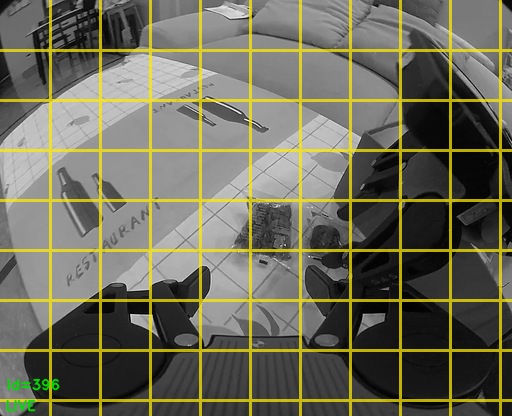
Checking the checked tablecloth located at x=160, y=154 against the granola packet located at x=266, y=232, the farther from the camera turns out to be the checked tablecloth.
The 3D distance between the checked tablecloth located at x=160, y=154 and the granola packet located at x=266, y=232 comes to 0.218 meters.
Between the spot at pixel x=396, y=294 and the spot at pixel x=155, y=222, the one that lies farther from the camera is the spot at pixel x=155, y=222.
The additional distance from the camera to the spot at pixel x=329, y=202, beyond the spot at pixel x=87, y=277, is 0.094 meters.
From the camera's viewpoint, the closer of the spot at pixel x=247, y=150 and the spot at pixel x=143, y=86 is the spot at pixel x=247, y=150.
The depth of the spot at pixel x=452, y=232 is 0.094 meters.
